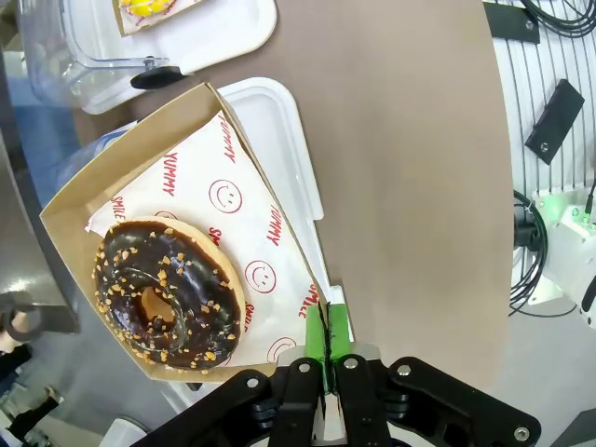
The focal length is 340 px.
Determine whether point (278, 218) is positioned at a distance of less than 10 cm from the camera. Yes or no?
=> No
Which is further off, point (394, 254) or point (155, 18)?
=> point (394, 254)
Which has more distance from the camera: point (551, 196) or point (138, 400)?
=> point (138, 400)
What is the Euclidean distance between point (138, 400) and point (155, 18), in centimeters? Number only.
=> 287.3
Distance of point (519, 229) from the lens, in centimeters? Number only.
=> 51.1
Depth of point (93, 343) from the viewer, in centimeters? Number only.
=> 213.3
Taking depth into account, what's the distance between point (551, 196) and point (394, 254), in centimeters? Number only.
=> 35.5
